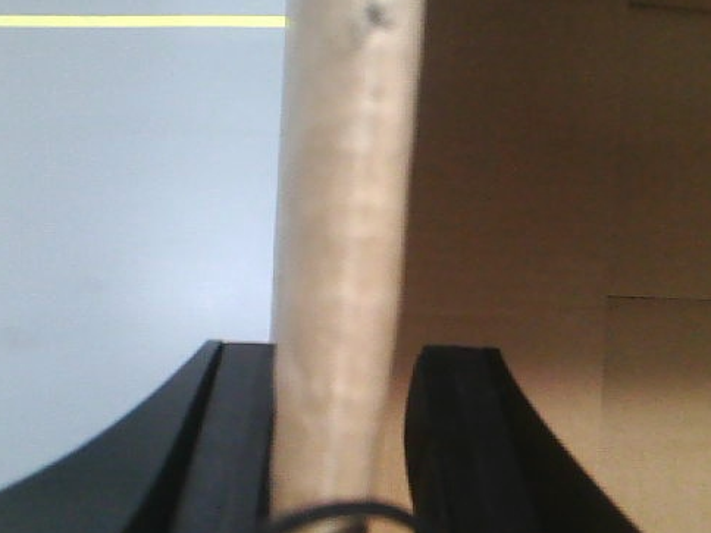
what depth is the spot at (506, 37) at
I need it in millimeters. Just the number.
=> 313
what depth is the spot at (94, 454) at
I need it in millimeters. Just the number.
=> 82
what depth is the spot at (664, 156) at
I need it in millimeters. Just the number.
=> 340
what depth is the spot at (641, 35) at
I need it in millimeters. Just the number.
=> 330
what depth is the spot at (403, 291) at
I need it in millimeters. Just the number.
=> 311
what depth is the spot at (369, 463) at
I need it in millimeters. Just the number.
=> 84
